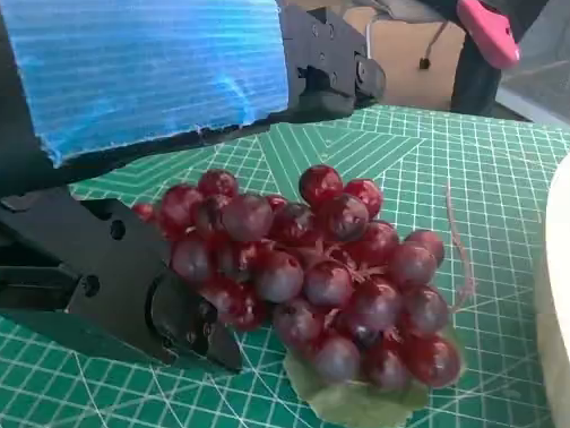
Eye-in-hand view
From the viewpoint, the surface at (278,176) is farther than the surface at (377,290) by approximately 0.125 m.
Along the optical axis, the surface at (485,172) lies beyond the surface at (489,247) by 0.049 m.
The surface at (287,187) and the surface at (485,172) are 0.129 m apart.
